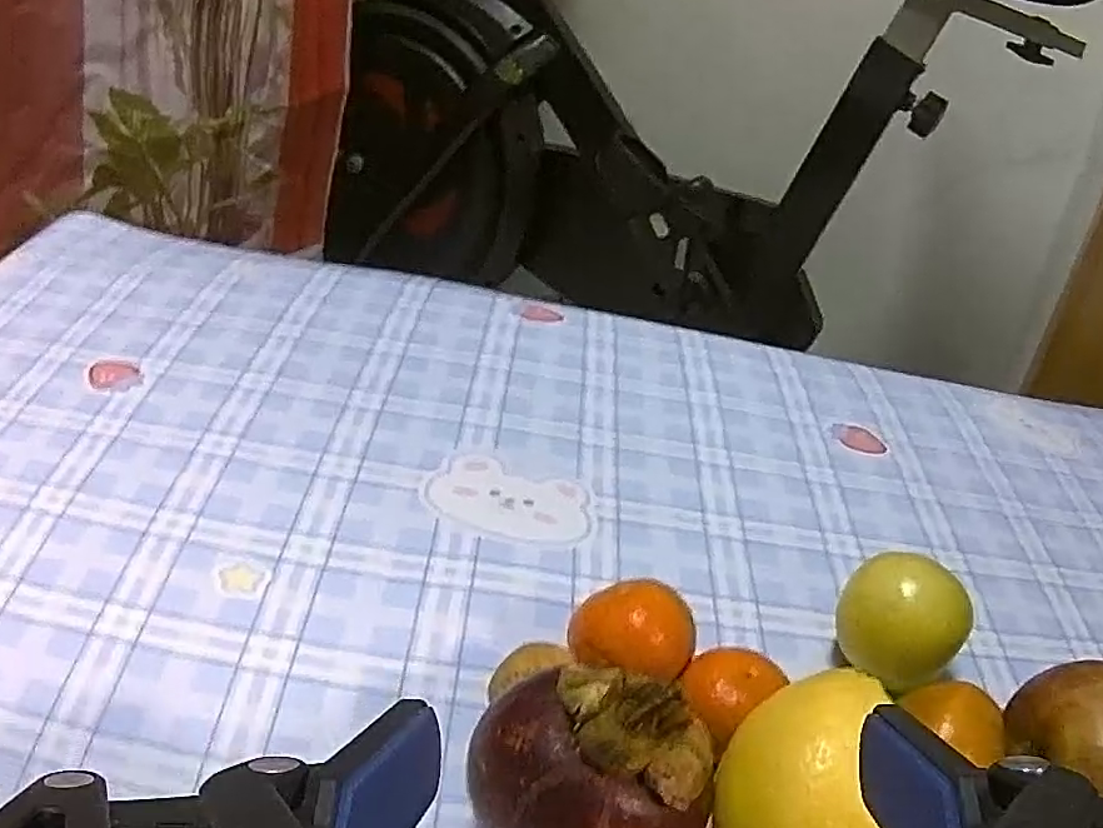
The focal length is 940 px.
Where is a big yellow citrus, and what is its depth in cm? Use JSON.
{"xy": [808, 797], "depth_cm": 20.6}
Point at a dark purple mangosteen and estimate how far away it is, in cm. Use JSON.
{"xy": [588, 784], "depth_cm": 19.9}
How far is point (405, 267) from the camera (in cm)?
121.8
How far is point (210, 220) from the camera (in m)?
0.93
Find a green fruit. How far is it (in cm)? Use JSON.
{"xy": [902, 617], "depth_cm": 28.4}
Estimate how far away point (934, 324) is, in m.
1.27
